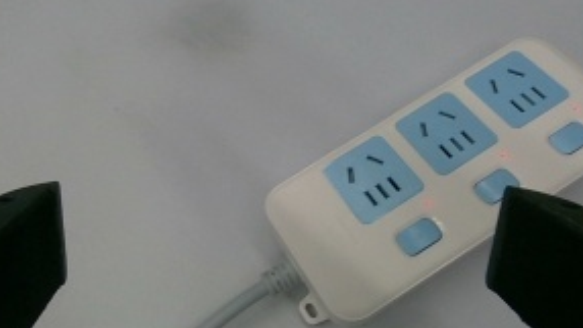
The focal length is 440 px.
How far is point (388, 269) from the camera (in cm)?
18.5
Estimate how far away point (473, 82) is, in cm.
21.4
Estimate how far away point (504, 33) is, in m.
0.256
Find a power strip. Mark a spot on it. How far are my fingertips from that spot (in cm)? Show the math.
Where the fingertips would meet: at (264, 188), depth: about 11.2 cm
Power strip: at (384, 210), depth: about 19.5 cm
Ahead = object depth - fingertip depth = 19.5 - 11.2 = 8.3 cm
Right of the fingertips: about 5.9 cm
Down from the fingertips: about 1.5 cm
Total distance = sqrt(ahead^2 + right^2 + down^2) = sqrt(8.3^2 + 5.9^2 + 1.5^2) = 10.3 cm
